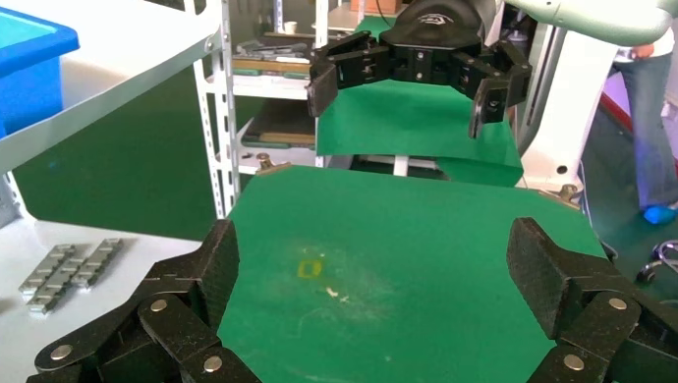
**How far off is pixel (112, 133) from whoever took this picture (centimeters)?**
about 269.4 centimeters

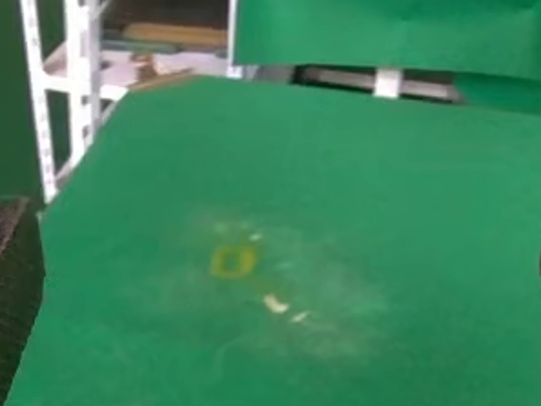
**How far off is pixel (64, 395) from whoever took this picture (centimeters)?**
about 49.7 centimeters

